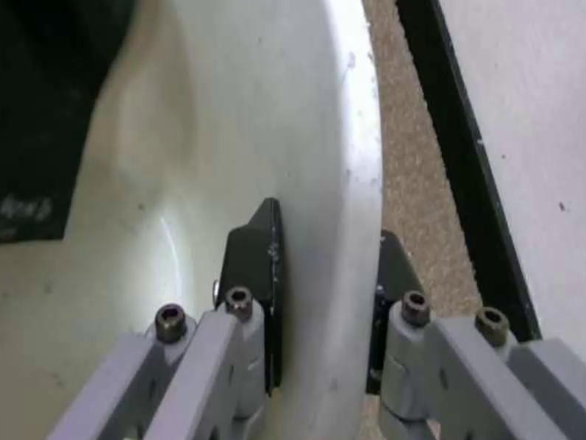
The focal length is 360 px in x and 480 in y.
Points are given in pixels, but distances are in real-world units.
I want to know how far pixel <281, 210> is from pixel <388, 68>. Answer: 32.5 centimetres.
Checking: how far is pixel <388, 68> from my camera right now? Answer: 40.8 centimetres.
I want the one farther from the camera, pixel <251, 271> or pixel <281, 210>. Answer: Pixel <281, 210>.
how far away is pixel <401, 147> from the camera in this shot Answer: 40.4 centimetres.
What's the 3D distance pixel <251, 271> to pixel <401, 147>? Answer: 33.5 centimetres.
